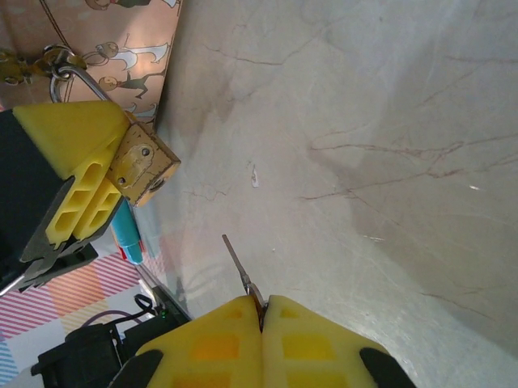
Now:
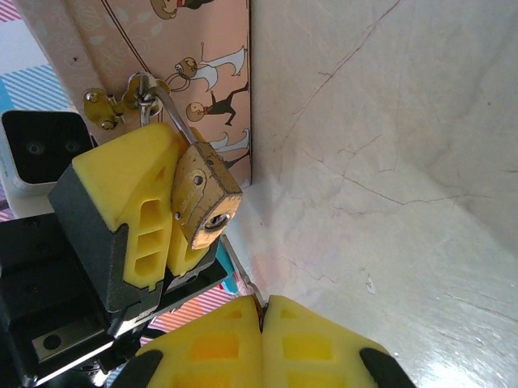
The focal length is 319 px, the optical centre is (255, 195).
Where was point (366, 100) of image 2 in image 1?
out of view
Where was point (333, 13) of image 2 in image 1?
out of view
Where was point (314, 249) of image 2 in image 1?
[210, 163]
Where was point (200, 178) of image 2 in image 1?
moved
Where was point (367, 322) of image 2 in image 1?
[252, 225]
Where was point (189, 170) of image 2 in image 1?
moved
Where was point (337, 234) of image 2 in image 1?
[229, 132]
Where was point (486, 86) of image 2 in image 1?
out of view
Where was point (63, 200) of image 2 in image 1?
out of view
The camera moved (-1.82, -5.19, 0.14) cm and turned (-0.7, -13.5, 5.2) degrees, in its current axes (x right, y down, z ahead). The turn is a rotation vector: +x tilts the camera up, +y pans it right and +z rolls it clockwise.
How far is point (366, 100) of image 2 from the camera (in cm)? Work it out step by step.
Match in image 1: out of view, so can't triangulate
Depth ≈ 10.2 cm
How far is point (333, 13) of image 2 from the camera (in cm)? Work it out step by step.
Match in image 1: out of view, so can't triangulate
Depth ≈ 10.0 cm
